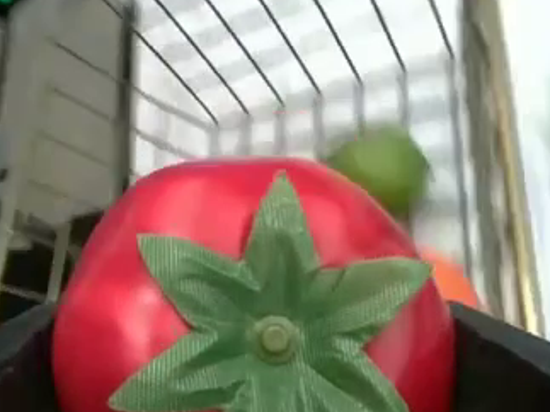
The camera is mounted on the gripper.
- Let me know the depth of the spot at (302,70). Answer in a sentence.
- Seen from the camera, the spot at (302,70) lies at a depth of 36.7 cm.
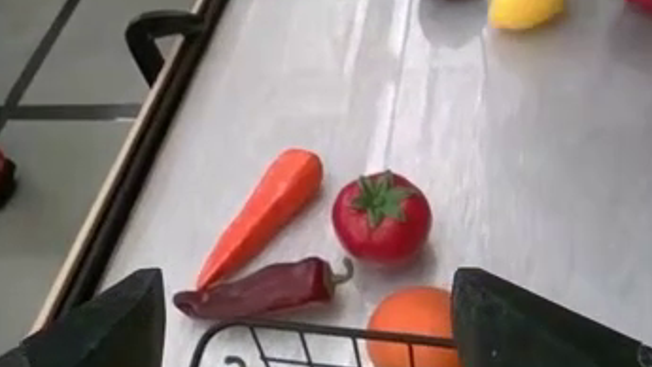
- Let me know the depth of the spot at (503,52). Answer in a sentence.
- Seen from the camera, the spot at (503,52) lies at a depth of 58.7 cm.
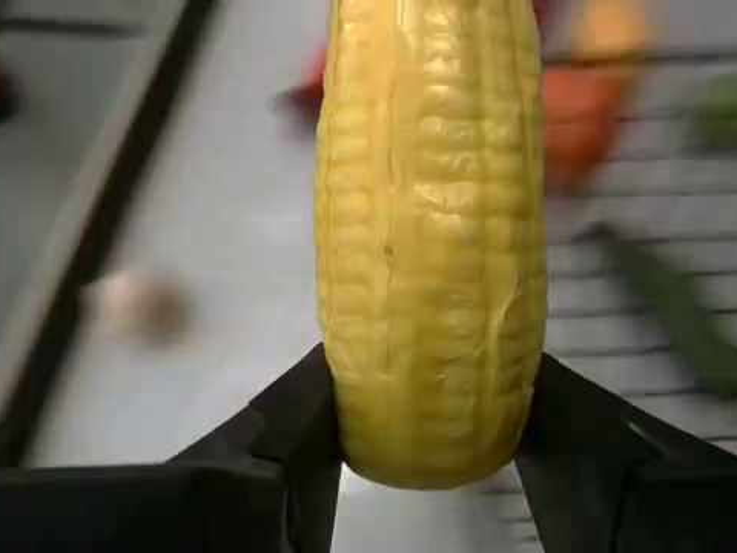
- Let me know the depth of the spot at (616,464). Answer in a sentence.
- Seen from the camera, the spot at (616,464) lies at a depth of 6.3 cm.
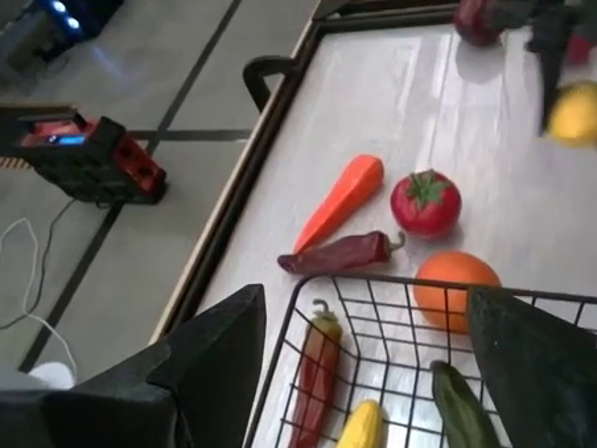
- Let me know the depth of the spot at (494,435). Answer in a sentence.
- Seen from the camera, the spot at (494,435) lies at a depth of 31.6 cm.
